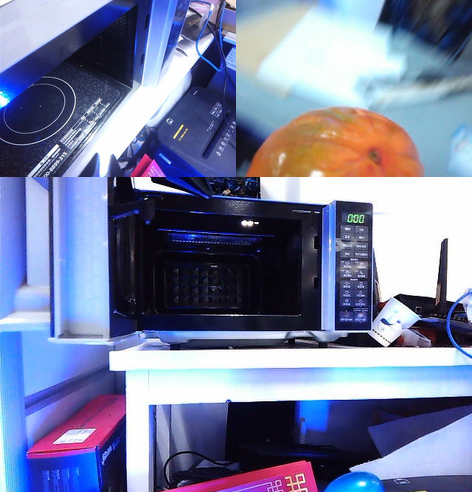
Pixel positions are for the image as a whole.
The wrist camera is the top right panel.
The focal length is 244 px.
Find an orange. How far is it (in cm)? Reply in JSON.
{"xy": [335, 169], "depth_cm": 8.0}
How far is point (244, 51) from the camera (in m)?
0.330
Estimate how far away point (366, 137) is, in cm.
9.3
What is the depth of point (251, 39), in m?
0.355
